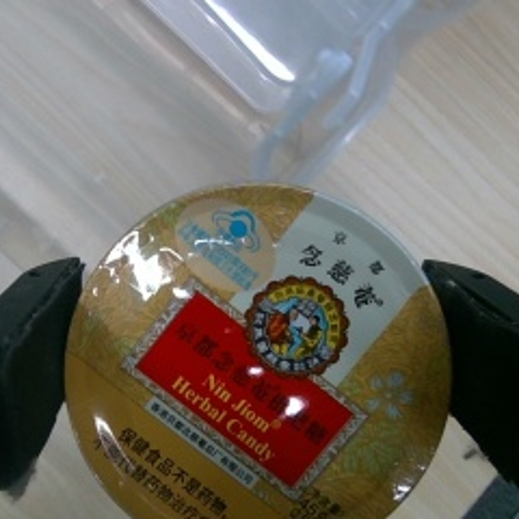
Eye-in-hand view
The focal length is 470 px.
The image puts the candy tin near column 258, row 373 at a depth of 7 centimeters.
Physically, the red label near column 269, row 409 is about 3 centimeters in length.
